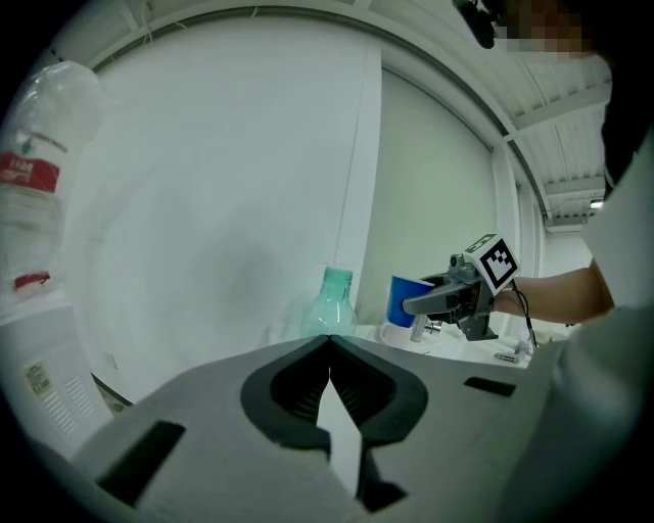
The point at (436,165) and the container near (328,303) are 105.6 centimetres apart.
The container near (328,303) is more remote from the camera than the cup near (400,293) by 10.3 centimetres.
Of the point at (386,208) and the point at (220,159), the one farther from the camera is the point at (386,208).
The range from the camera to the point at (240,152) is 38.1 centimetres.
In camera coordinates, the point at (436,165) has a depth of 75.2 centimetres.
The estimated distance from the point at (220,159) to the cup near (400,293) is 58.7 centimetres.
